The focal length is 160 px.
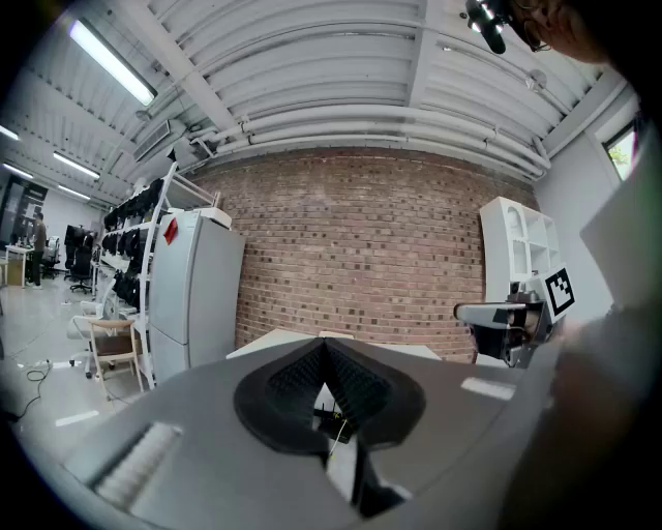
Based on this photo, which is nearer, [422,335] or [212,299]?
[212,299]

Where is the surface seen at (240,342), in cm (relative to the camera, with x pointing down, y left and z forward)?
(75.9, 82.4, 127.9)

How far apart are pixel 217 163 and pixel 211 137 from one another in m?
0.548

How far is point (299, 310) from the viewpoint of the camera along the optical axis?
1.247 metres

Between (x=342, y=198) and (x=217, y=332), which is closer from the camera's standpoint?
(x=217, y=332)

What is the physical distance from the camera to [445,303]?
108.4cm

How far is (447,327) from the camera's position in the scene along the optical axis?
1.051 metres

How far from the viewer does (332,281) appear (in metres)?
1.244

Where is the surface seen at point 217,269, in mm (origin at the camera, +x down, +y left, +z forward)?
(56, 818, 1029)

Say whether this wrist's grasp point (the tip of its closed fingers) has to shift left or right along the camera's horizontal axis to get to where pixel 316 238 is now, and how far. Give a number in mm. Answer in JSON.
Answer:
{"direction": "left", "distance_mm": 106}

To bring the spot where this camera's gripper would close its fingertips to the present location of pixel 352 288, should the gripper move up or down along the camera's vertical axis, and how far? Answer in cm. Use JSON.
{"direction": "down", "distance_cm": 15.3}

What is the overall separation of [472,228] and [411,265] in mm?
757

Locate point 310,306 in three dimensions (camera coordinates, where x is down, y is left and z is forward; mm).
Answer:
(364, 136, 1238)

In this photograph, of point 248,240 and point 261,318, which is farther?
point 248,240

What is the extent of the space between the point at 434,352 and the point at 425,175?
5.307 feet

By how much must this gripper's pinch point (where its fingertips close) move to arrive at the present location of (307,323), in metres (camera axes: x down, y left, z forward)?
(0.447, 0.170, 1.112)

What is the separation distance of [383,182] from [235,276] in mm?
1573

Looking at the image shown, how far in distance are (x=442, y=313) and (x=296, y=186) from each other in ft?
5.681

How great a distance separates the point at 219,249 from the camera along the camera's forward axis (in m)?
1.033

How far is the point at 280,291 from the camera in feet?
4.242

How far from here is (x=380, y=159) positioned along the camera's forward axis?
1.362 meters

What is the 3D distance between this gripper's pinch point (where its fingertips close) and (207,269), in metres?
1.169

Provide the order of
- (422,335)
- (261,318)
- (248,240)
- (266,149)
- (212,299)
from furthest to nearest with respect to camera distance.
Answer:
(266,149), (248,240), (261,318), (422,335), (212,299)

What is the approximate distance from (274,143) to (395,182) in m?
1.281

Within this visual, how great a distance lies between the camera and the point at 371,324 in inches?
45.29

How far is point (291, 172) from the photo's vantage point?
147.3 centimetres

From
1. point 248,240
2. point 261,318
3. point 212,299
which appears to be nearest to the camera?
point 212,299
